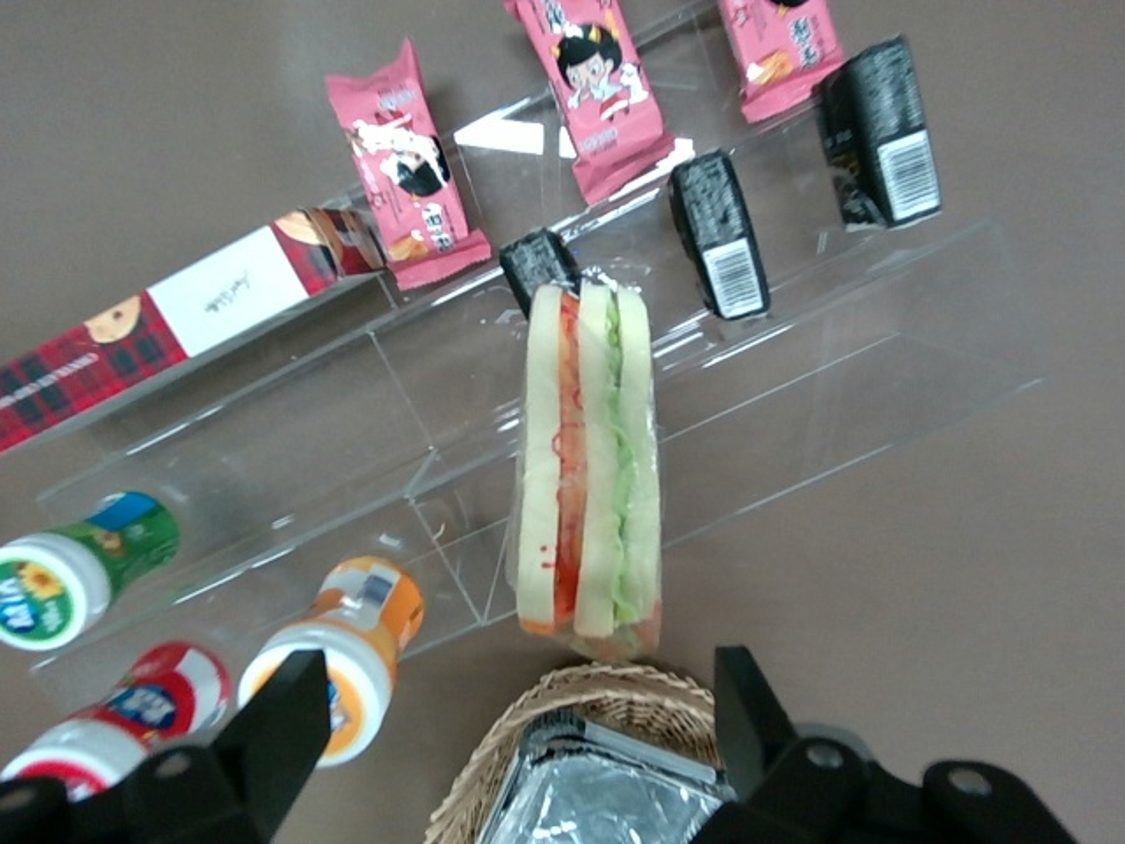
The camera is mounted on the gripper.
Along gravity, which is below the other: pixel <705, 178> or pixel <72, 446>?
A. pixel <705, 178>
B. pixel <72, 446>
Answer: B.
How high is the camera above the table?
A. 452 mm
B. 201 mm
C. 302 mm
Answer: A.
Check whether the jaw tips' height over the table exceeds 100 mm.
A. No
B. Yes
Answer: B.
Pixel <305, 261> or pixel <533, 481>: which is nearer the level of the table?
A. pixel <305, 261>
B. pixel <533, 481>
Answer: A.
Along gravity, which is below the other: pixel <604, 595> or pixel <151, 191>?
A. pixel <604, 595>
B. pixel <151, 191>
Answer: B.
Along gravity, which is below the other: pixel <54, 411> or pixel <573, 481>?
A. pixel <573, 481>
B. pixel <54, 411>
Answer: B.
